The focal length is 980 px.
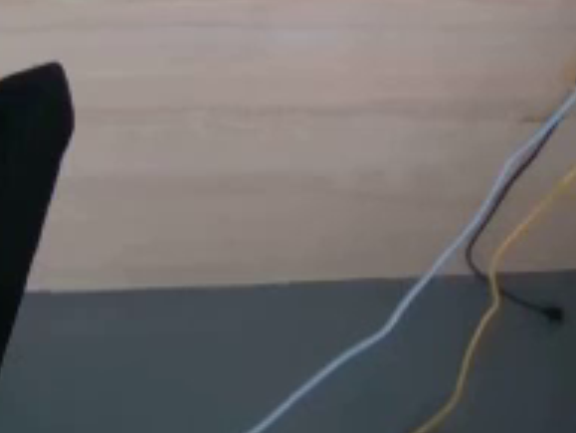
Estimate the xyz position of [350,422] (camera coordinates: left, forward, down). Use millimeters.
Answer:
(-75, 1166, 234)

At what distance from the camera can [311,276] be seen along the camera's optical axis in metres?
1.254

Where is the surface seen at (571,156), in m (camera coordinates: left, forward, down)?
(-0.315, 1.078, -0.066)

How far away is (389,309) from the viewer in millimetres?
1242

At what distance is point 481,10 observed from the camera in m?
0.917

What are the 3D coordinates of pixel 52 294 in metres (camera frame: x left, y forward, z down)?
(0.286, 1.275, 0.093)

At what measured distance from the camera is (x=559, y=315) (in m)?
1.233

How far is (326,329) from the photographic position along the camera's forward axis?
1231mm

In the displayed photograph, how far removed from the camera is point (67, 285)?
125.6 cm

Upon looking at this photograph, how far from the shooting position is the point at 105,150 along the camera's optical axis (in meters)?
1.064

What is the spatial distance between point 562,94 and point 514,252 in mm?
272

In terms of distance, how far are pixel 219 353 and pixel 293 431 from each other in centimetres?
13.2

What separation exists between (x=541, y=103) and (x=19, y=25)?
1.702 feet

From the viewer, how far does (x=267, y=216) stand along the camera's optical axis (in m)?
1.156

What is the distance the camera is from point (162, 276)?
1.246 m
